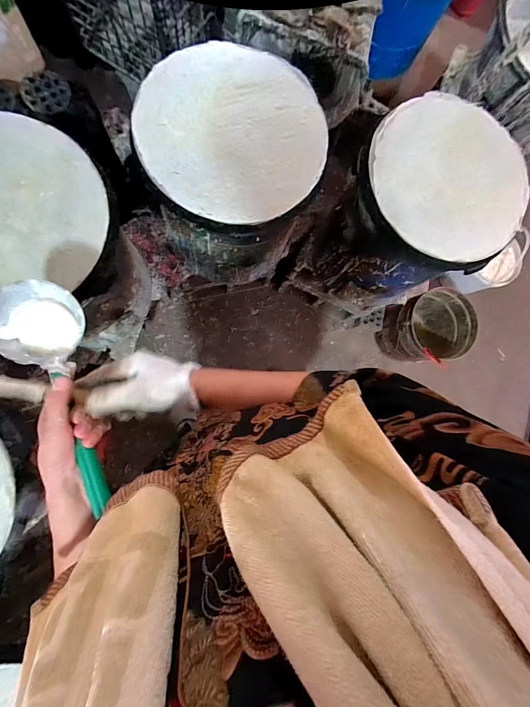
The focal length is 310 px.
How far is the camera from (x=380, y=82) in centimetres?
108.0

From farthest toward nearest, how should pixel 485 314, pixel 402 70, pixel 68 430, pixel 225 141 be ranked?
1. pixel 485 314
2. pixel 402 70
3. pixel 225 141
4. pixel 68 430

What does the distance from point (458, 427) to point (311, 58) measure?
3.623ft

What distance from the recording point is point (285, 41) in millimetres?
872

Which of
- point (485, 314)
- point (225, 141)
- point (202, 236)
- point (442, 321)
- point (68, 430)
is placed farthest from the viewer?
point (485, 314)

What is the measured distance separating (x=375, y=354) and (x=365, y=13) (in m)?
1.134

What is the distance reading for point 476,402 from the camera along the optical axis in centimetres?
148.9

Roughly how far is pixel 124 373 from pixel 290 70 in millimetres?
715

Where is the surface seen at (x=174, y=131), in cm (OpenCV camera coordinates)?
(-17.4, -43.0, 60.2)

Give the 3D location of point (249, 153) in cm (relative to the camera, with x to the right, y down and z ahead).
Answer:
(-3.0, -40.0, 62.2)

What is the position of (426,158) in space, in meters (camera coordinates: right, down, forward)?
(0.348, -0.419, 0.669)

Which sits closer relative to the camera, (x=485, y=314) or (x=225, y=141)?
(x=225, y=141)

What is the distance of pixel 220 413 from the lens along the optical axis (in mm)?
356

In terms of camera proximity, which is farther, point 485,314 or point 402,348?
point 485,314

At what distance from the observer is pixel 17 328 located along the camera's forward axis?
1.349 feet

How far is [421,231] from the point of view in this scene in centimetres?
66.7

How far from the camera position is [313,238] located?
1127 millimetres

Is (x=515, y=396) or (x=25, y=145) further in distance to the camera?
(x=515, y=396)

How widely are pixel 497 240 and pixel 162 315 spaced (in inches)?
48.66

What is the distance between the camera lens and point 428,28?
1.003 m

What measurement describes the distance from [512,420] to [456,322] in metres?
0.624

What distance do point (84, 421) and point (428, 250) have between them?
70.7 centimetres

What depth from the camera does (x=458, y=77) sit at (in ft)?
3.727
